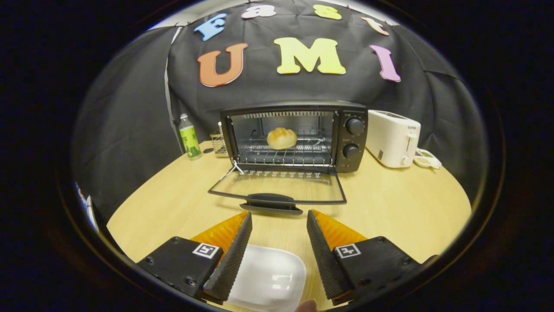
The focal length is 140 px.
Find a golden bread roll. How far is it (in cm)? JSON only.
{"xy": [281, 138], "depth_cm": 33.0}
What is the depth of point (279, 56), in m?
0.515
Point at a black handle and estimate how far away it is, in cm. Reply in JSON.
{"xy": [272, 203], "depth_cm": 22.5}
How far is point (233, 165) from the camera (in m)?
0.362
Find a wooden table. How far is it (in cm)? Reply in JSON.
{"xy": [389, 208], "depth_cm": 19.9}
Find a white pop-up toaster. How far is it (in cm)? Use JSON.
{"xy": [393, 138], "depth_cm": 27.8}
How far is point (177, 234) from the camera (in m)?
0.188
